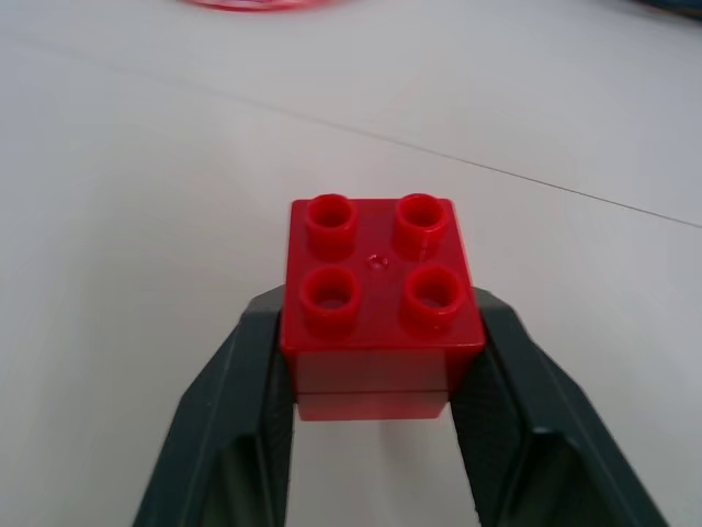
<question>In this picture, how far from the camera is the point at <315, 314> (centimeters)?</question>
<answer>Roughly 6.5 cm.</answer>
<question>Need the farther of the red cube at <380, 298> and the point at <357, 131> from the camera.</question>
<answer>The point at <357, 131>.</answer>
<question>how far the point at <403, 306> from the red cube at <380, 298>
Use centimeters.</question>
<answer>Approximately 0.5 cm.</answer>
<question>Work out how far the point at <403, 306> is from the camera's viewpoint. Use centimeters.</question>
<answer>Close to 6.9 cm.</answer>
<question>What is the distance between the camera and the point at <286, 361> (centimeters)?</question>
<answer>Approximately 6.9 cm.</answer>
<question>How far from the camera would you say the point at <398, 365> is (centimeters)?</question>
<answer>7.0 cm.</answer>
